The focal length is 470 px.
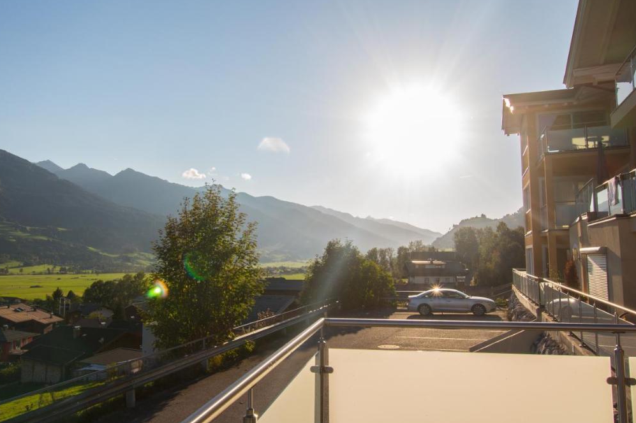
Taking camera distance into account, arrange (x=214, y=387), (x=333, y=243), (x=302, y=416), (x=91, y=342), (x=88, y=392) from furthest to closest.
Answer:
(x=91, y=342) > (x=333, y=243) > (x=214, y=387) > (x=88, y=392) > (x=302, y=416)

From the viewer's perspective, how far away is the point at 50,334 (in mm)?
65918

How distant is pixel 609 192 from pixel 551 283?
9.52 ft

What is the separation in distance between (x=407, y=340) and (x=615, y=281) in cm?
1029

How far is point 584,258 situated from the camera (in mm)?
16169

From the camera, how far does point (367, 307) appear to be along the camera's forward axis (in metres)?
27.2

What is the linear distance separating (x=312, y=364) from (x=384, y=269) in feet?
92.2

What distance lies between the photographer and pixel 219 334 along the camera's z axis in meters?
13.4

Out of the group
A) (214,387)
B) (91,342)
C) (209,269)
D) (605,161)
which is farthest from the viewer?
(91,342)

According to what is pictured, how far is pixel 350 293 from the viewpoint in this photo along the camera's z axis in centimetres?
2672

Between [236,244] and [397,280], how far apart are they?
1811 inches

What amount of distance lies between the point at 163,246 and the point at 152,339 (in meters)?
26.0

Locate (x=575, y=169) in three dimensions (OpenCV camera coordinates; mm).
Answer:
(11214, -1870, 21405)

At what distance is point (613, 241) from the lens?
12277mm

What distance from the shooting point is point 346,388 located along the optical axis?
325 centimetres

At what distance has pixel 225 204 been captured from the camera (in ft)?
48.5

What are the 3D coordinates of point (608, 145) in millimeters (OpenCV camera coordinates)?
(11062, -2539, 18767)

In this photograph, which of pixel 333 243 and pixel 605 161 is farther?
pixel 333 243

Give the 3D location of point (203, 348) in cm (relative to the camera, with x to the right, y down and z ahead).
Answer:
(-320, 383, 1297)

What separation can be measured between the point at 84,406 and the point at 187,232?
20.4 feet

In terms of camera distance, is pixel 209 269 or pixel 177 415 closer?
pixel 177 415

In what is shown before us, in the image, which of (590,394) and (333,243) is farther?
(333,243)

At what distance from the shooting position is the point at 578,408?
324 cm
